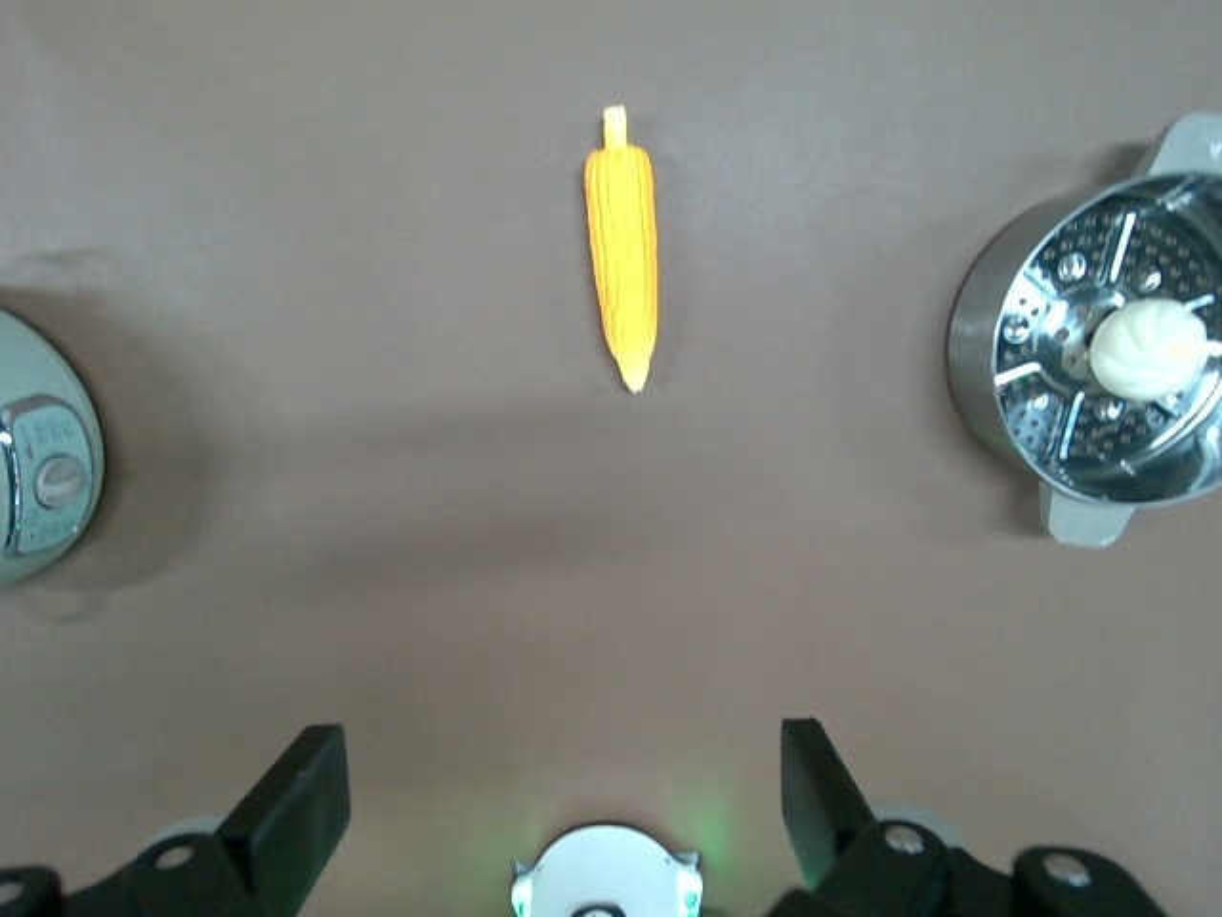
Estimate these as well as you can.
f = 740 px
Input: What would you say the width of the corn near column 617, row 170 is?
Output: around 4.8 cm
